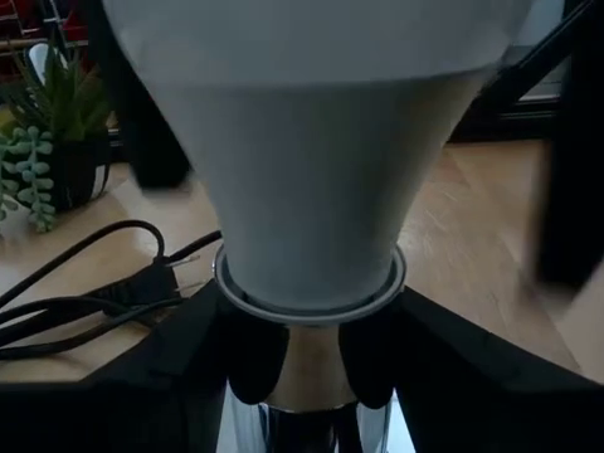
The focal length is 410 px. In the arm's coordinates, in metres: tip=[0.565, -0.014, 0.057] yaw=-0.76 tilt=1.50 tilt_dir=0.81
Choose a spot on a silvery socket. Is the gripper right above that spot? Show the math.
Silvery socket: at (310, 428)
Going straight down, the gripper lands at: (320, 440)
Error right in the image ≈ -0.004 m
Error up in the image ≈ -0.028 m, after correcting for the viewing angle (in raw pixels, the point is above the landing spot)
Image right, in the arm's axes = (cos(yaw), sin(yaw)) = (cos(-0.76), sin(-0.76)) = (0.725, -0.689)
Image up, in the arm's axes = (-sin(yaw), cos(yaw)) = (0.689, 0.725)
Move = error right × image right + error up × image up = -0.004 × (0.725, -0.689) + (-0.028) × (0.689, 0.725) = (-0.022, -0.018) m
New position = tip + move = (0.565, -0.014) + (-0.022, -0.018) = (0.543, -0.032) m
Distance to move = √((-0.022)² + (-0.018)²) = 0.028 m
Lined up (within 0.02 m)? 0.028 ≥ 0.02, so no
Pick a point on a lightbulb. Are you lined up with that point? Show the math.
Lightbulb: at (308, 152)
Going straight down, the gripper lands at: (320, 440)
Error right in the image ≈ -0.001 m
Error up in the image ≈ -0.037 m, after correcting for the viewing angle (in raw pixels, the point is above the landing spot)
Image right, in the arm's axes = (cos(yaw), sin(yaw)) = (cos(-0.76), sin(-0.76)) = (0.725, -0.689)
Image up, in the arm's axes = (-sin(yaw), cos(yaw)) = (0.689, 0.725)
Move = error right × image right + error up × image up = -0.001 × (0.725, -0.689) + (-0.037) × (0.689, 0.725) = (-0.026, -0.026) m
New position = tip + move = (0.565, -0.014) + (-0.026, -0.026) = (0.539, -0.040) m
Distance to move = √((-0.026)² + (-0.026)²) = 0.037 m
Lined up (within 0.02 m)? 0.037 ≥ 0.02, so no
